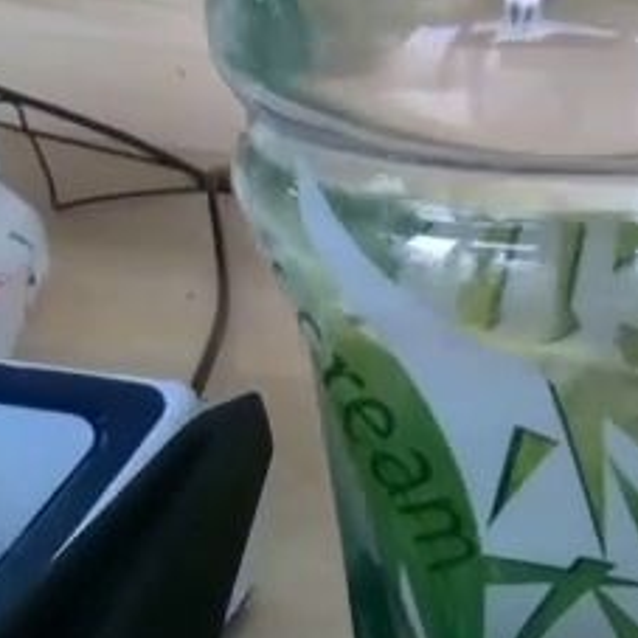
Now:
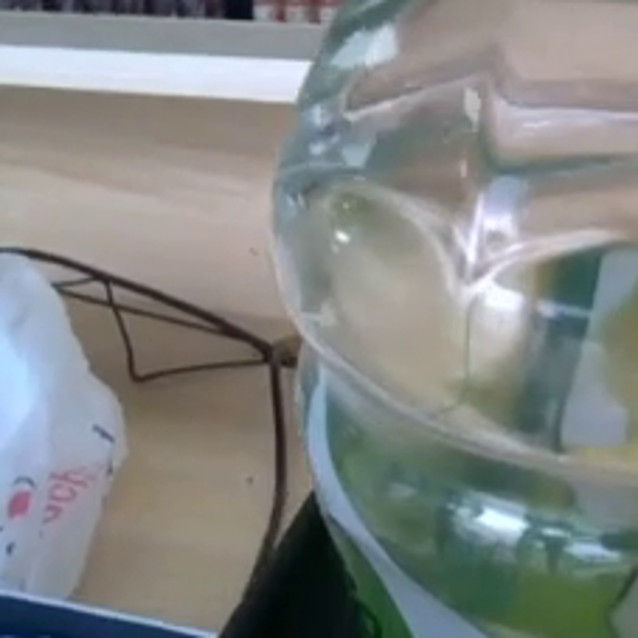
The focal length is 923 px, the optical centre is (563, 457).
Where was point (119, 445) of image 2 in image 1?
[40, 254]
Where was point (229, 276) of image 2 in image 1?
[155, 101]
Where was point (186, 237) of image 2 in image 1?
[105, 56]
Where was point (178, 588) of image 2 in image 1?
hidden
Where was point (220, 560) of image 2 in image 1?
[162, 370]
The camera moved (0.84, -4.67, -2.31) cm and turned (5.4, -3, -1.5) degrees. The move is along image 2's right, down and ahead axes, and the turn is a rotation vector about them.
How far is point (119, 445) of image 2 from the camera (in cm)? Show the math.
Same point in image 1: (40, 254)
Lens distortion: small
Without the rotation = (40, 254) rotated by (-5.4, 3, 1.5) degrees = (114, 336)
Parallax in y = 336 - 445 = -109 px
Pixels from centre = 336 - 457 = -121 px
Depth = (focal length · move down - pixels from centre · move ahead) / parallax = (923 · (-4.67) - (-121) · (-2.31)) / (-109) = (-4310.41 - 279.51) / (-109) = -4589.92 / (-109) = 42.1 cm
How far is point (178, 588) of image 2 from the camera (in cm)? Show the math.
Same point in image 1: hidden, so can't triangulate
Estimated depth ≈ 36.5 cm
